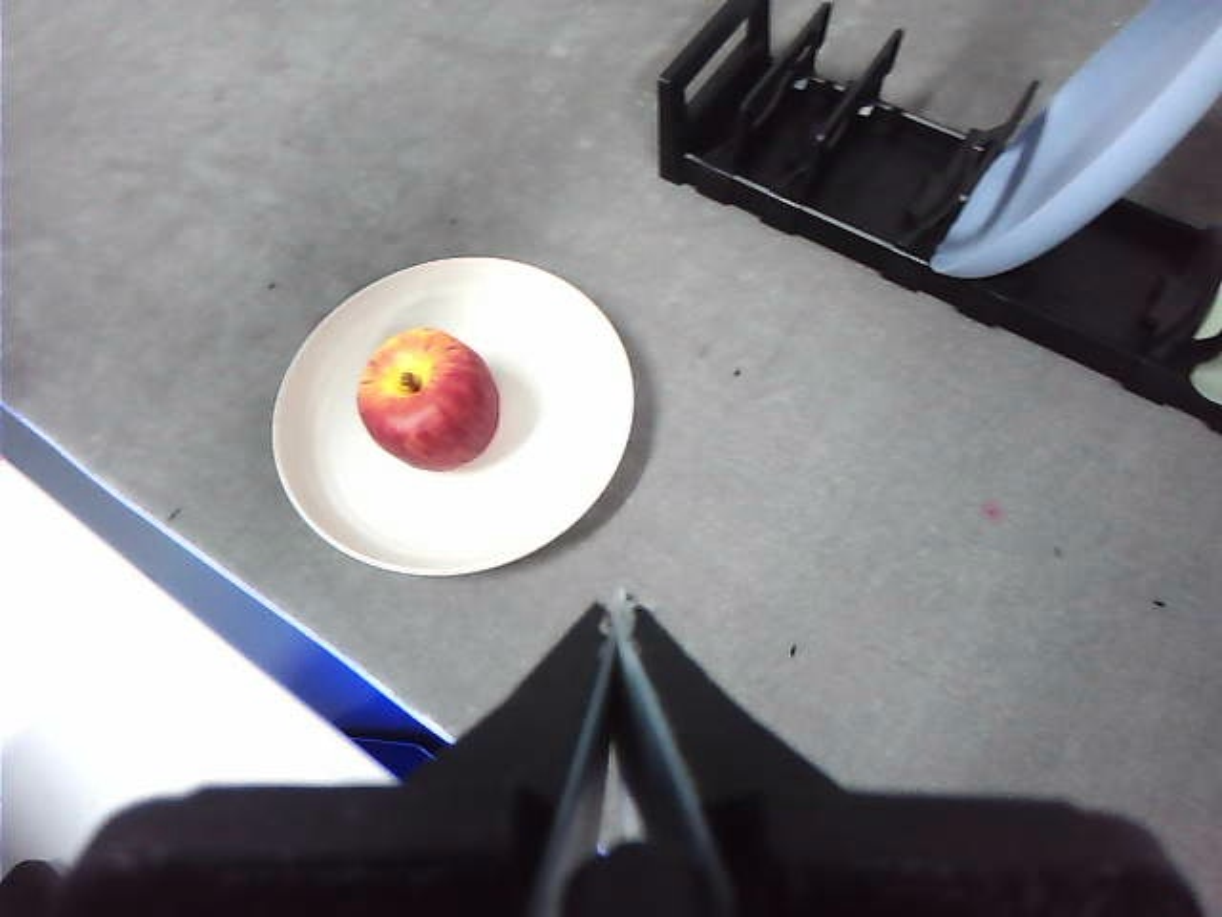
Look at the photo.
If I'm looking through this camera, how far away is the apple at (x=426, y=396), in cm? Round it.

43

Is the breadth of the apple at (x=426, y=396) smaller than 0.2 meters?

Yes

